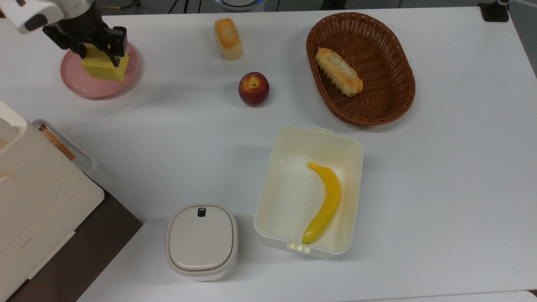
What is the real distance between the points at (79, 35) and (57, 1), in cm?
8.9
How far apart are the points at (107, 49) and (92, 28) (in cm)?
7.1
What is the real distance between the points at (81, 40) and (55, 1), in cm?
14.1
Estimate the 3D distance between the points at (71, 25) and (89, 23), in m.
0.026
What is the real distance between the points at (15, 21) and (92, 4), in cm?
11.5
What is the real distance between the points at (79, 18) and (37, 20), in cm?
6.0
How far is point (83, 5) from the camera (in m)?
0.559
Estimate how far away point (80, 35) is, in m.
0.610
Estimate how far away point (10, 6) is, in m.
0.530
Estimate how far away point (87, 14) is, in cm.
58.7
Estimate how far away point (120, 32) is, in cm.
65.5
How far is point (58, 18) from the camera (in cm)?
55.3
